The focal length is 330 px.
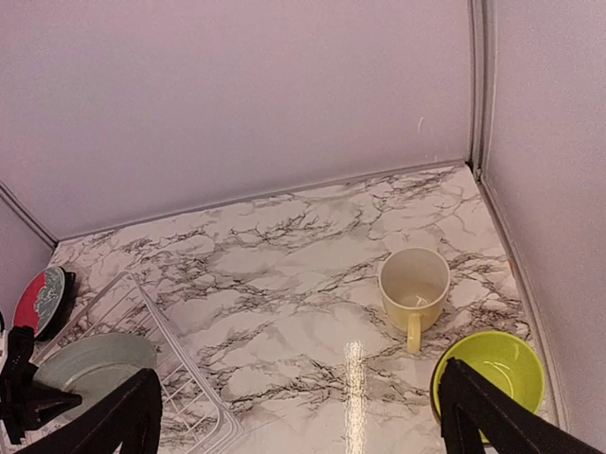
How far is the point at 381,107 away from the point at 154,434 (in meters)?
0.55

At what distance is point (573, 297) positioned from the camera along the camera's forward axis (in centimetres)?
28.9

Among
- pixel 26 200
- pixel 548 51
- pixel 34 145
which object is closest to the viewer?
pixel 548 51

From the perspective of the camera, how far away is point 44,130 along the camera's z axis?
566 mm

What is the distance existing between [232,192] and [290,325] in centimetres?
33.6

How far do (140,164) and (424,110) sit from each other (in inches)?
22.51

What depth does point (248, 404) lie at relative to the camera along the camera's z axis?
15.35 inches

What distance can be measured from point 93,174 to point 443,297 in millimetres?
743

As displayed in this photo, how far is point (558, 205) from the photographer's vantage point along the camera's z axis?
314 millimetres

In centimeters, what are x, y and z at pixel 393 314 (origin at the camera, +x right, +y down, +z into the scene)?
(11.0, 10.0, 34.3)

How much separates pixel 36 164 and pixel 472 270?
965mm

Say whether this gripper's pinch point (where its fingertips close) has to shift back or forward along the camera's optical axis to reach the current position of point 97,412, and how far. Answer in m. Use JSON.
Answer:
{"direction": "back", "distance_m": 0.029}

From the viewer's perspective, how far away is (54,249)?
0.87 m

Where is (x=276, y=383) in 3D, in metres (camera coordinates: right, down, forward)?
(-0.024, 0.212, 0.400)

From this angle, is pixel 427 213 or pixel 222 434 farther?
pixel 427 213

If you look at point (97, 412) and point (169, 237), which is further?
point (169, 237)

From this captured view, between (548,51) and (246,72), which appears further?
(246,72)

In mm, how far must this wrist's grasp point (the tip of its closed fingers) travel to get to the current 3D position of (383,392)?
321

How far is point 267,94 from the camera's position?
0.51 meters

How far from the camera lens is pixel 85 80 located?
0.49 meters

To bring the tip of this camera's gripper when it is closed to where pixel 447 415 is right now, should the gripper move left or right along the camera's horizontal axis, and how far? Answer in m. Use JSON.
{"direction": "right", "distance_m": 0.048}

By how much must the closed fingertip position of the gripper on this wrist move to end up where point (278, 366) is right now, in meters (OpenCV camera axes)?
(-0.023, 0.142, 0.324)

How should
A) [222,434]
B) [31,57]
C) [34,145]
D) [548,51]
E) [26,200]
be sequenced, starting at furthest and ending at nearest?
[26,200]
[34,145]
[31,57]
[222,434]
[548,51]

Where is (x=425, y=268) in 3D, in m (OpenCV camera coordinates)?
(0.156, 0.052, 0.366)

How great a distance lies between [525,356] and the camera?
0.25 metres

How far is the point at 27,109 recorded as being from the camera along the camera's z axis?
52.2 cm

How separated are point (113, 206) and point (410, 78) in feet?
2.38
